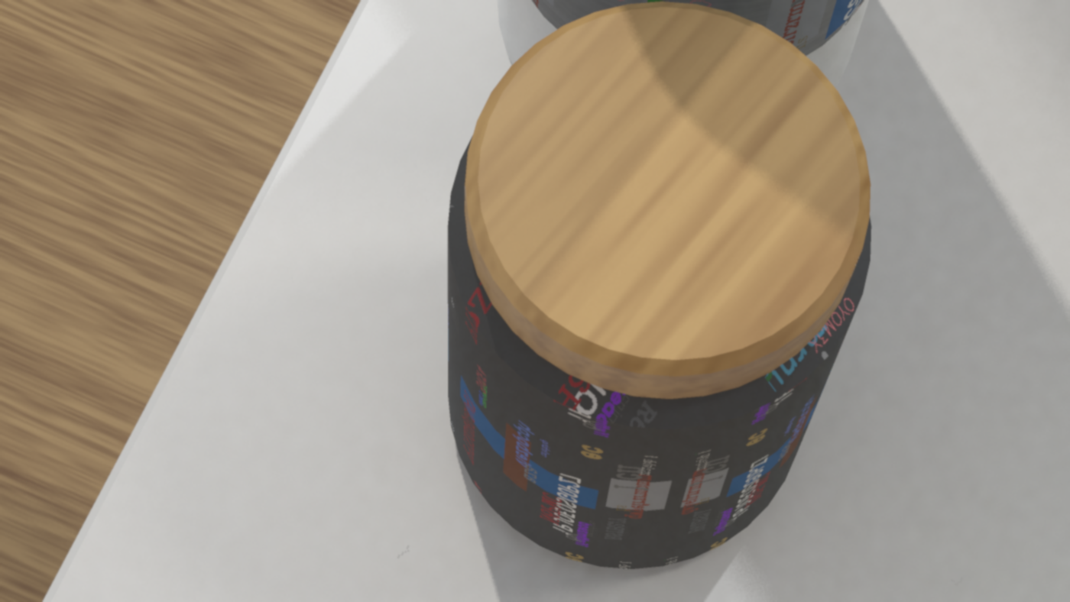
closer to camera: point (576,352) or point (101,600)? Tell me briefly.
The closer one is point (576,352).
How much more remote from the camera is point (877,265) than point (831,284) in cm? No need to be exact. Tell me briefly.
Something like 12cm.
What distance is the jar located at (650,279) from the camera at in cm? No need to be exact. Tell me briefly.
The camera is 41cm from the jar located at (650,279).
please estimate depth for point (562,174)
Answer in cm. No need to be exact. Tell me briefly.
I'd estimate 42cm.
